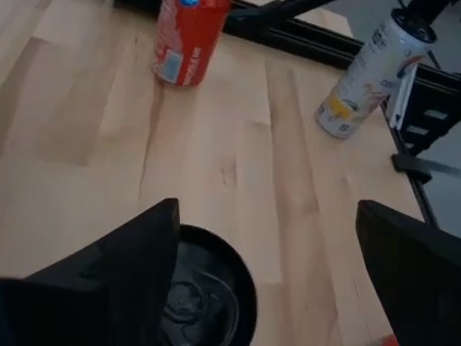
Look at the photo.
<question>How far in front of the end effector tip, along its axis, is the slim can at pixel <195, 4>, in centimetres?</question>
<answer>25.6 centimetres</answer>
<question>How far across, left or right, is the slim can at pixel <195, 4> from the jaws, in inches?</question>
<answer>2.2 inches left</answer>
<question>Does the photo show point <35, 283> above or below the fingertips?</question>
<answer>below</answer>
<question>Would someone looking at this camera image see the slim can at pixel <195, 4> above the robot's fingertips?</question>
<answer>yes</answer>
